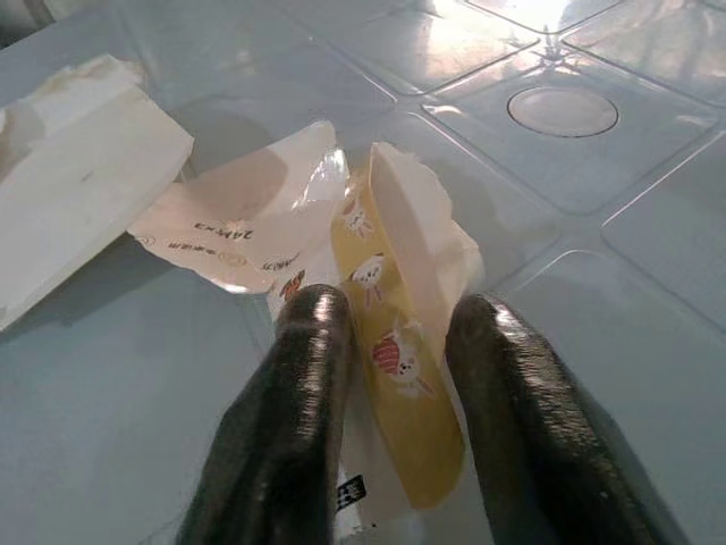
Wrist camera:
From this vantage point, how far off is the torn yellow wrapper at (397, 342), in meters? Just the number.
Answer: 0.097
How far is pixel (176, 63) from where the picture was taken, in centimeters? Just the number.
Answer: 30.9
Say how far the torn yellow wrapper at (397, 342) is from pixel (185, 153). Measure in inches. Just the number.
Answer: 4.7
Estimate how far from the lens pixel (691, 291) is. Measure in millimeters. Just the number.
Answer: 139
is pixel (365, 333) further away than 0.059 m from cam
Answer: Yep
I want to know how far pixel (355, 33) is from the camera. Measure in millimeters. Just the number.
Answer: 315
